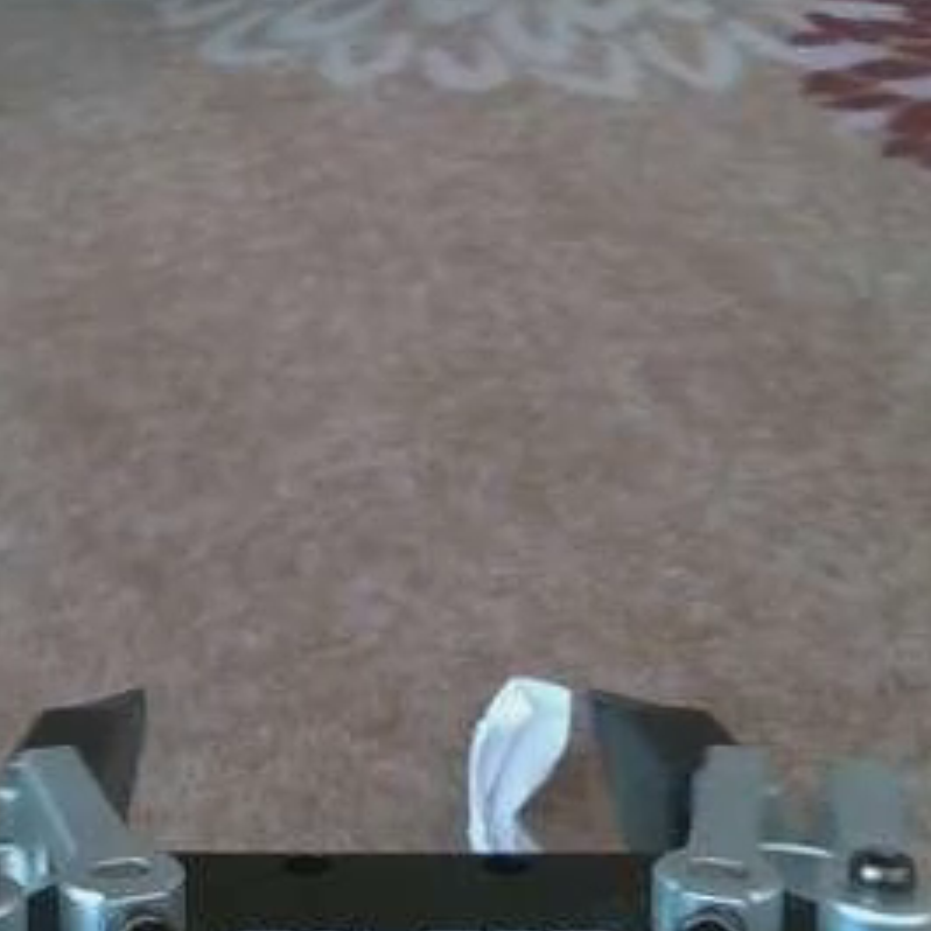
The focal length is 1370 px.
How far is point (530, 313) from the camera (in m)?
0.438
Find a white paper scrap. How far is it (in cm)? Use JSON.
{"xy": [523, 764], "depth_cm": 29.7}
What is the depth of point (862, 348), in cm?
41.5
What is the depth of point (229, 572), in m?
0.359
